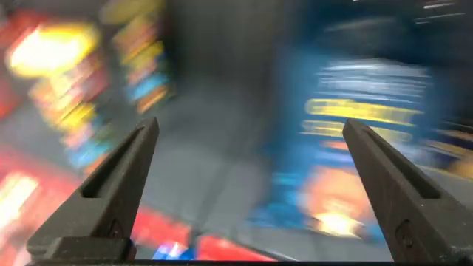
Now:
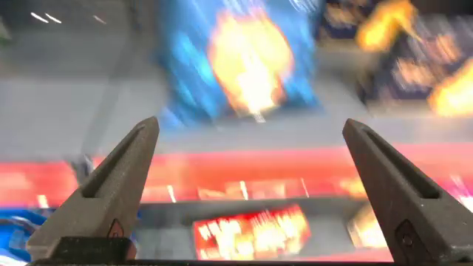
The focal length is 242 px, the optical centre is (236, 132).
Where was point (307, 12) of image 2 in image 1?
hidden
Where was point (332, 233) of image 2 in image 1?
out of view
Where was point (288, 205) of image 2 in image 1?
out of view
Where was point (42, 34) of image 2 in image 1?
[188, 102]
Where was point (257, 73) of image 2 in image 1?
[343, 213]
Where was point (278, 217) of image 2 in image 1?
out of view
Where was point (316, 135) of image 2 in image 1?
out of view
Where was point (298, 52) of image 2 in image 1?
hidden
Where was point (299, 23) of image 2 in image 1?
hidden
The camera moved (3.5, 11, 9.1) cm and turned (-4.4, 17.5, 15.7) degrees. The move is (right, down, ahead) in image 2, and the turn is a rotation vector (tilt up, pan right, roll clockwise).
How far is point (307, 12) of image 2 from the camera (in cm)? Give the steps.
Same point in image 1: hidden, so can't triangulate
Depth by eye: about 24.6 cm
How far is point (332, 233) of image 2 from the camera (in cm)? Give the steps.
Same point in image 1: out of view, so can't triangulate
Depth by eye: about 59.7 cm
